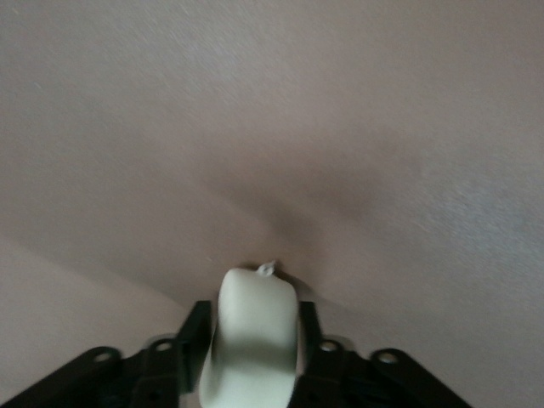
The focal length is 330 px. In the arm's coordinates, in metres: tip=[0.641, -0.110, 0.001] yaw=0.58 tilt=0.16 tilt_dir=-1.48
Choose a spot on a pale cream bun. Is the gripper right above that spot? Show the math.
Pale cream bun: pixel (255, 340)
Where the gripper would land: (253, 332)
Offset right in the picture ~ 0.006 m
Offset up in the picture ~ 0.019 m (measured parallel to the ground, though from here the point appears below the landing spot)
Picture right, in the arm's axes = (cos(yaw), sin(yaw)) = (cos(0.58), sin(0.58)) = (0.836, 0.548)
Picture up, in the arm's axes = (-sin(yaw), cos(yaw)) = (-0.548, 0.836)
Move = offset right * picture right + offset up * picture up = 0.006 * (0.836, 0.548) + 0.019 * (-0.548, 0.836) = (-0.005, 0.019) m
Target = tip + move = (0.641, -0.110) + (-0.005, 0.019) = (0.636, -0.091) m
Length of the move = sqrt((-0.005)**2 + 0.019**2) = 0.01965 m
Lined up (within 0.02 m)? 0.01965 < 0.02, so yes
